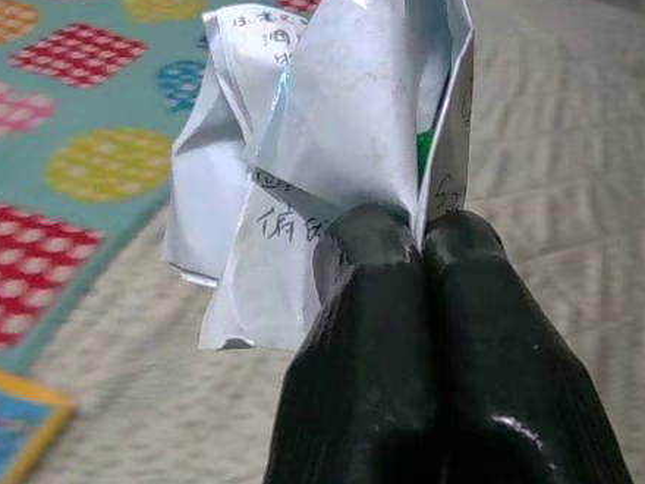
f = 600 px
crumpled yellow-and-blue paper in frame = No
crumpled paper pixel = <324, 112>
